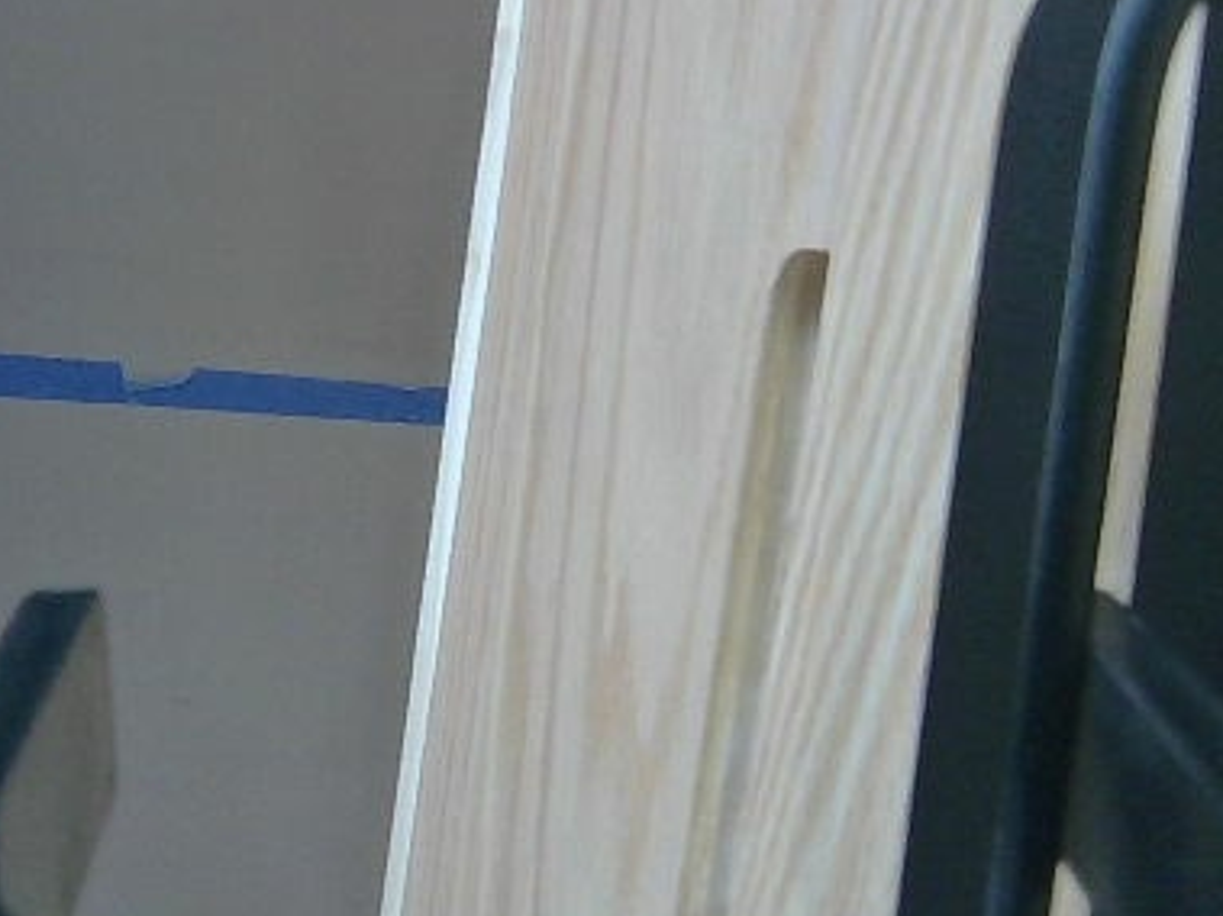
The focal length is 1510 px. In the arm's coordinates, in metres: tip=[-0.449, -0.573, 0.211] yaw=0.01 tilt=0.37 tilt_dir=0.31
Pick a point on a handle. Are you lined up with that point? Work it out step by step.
Handle: pixel (1037, 472)
Going straight down, the gripper lands at: (211, 357)
Gap right in the image ≈ 0.028 m
Gap up in the image ≈ 0.024 m (measured in the arm's xy plane; from this camera angle, the point appears below the landing spot)
Image right, in the arm's axes = (cos(yaw), sin(yaw)) = (cos(0.01), sin(0.01)) = (1.000, 0.010)
Image up, in the arm's axes = (-sin(yaw), cos(yaw)) = (-0.010, 1.000)
Move = gap right * image right + gap up * image up = 0.028 * (1.000, 0.010) + 0.024 * (-0.010, 1.000) = (0.028, 0.024) m
Target = tip + move = (-0.449, -0.573) + (0.028, 0.024) = (-0.421, -0.549) m
Distance to move = sqrt(0.028^2 + 0.024^2) = 0.037 m
Lined up (within 0.02 m)? 0.037 >= 0.02, so no
